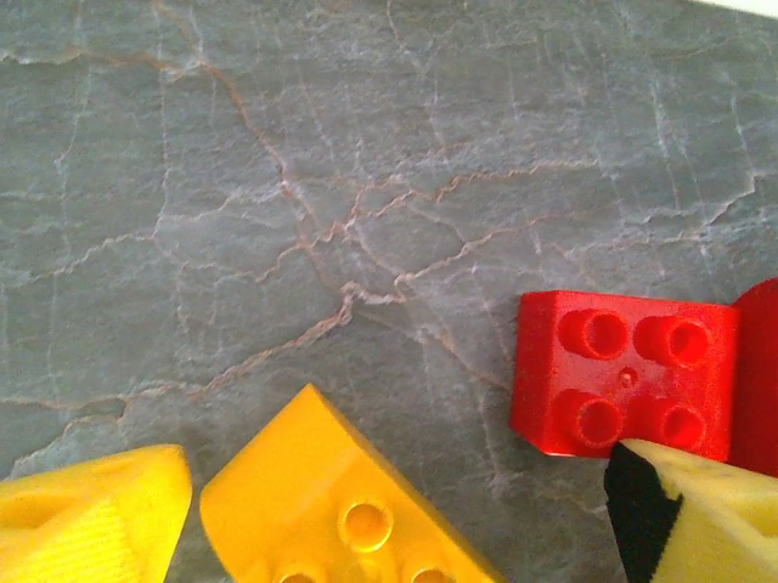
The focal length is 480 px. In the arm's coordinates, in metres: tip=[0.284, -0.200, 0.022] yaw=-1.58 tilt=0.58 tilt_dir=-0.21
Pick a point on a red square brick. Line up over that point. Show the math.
Red square brick: at (624, 377)
Where the gripper would land: (389, 469)
Offset right in the image ≈ 0.046 m
Offset up in the image ≈ 0.017 m
Image right, in the arm's axes = (cos(yaw), sin(yaw)) = (cos(-1.58), sin(-1.58)) = (-0.009, -1.000)
Image up, in the arm's axes = (-sin(yaw), cos(yaw)) = (1.000, -0.009)
Move = offset right · image right + offset up · image up = 0.046 · (-0.009, -1.000) + 0.017 · (1.000, -0.009) = (0.017, -0.046) m
New position = tip + move = (0.284, -0.200) + (0.017, -0.046) = (0.301, -0.246) m
Length of the move = √(0.017² + (-0.046)²) = 0.049 m
Already lined up (within 0.02 m)? 0.049 ≥ 0.02, so no
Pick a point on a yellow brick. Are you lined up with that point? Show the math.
Yellow brick: at (334, 504)
Where the gripper would land: (389, 469)
Offset right in the image ≈ -0.011 m
Offset up in the image ≈ -0.004 m
Image right, in the arm's axes = (cos(yaw), sin(yaw)) = (cos(-1.58), sin(-1.58)) = (-0.009, -1.000)
Image up, in the arm's axes = (-sin(yaw), cos(yaw)) = (1.000, -0.009)
Move = offset right · image right + offset up · image up = -0.011 · (-0.009, -1.000) + (-0.004) · (1.000, -0.009) = (-0.004, 0.011) m
New position = tip + move = (0.284, -0.200) + (-0.004, 0.011) = (0.280, -0.189) m
Length of the move = √((-0.004)² + 0.011²) = 0.012 m
Lined up (within 0.02 m)? 0.012 < 0.02, so yes
